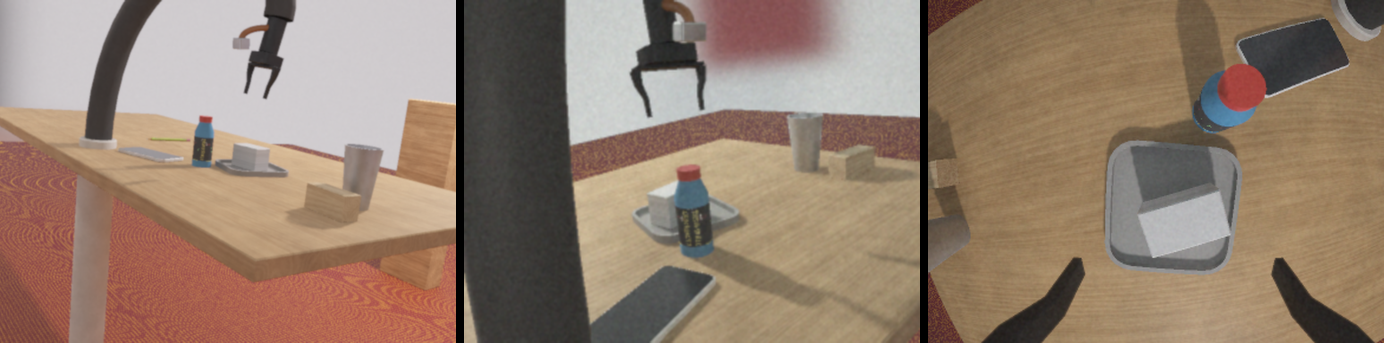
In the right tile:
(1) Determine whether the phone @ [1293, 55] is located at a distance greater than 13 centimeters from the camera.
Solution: yes
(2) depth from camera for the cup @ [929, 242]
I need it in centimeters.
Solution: 19.4 centimeters
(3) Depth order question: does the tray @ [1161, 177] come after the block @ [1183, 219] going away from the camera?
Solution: yes
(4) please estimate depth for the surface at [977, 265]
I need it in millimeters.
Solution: 282 millimeters
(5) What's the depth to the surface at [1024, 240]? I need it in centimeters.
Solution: 27.4 centimeters
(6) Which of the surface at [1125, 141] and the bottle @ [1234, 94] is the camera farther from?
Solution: the surface at [1125, 141]
